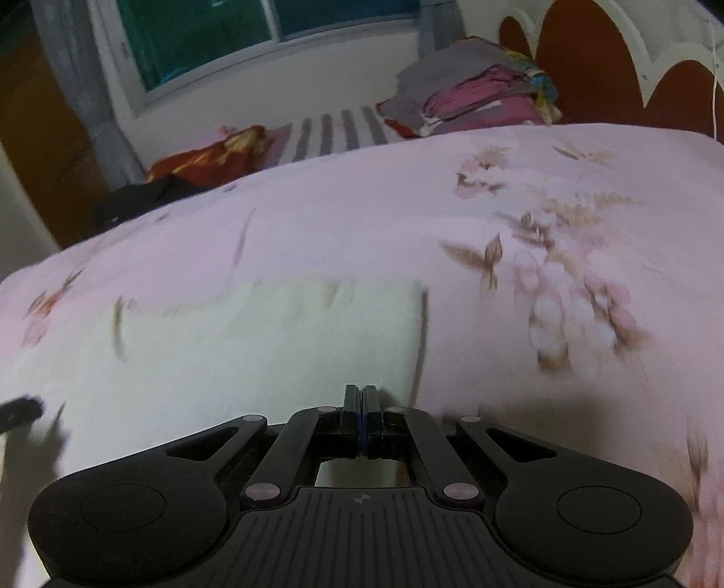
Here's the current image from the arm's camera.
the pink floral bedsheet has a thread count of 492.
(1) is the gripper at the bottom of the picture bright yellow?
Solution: no, the gripper is black.
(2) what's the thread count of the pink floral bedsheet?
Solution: the bedsheet's thread count is 492.
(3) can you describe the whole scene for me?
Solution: a black two-sided gripper points at a whitish cloth spread on a bed with a pink flowery sheet. behind it there's a window with grey curtains, an orange-red cloth and a pile of folded fabrics. a brown and white scalloped headboard stands on the right.
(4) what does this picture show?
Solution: a black gripper over a bed with a pale cloth lying on a pink floral sheet.
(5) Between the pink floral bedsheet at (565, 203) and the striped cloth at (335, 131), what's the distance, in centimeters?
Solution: 123.1 centimetres
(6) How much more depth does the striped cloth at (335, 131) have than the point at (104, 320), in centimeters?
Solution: 98.5 centimetres
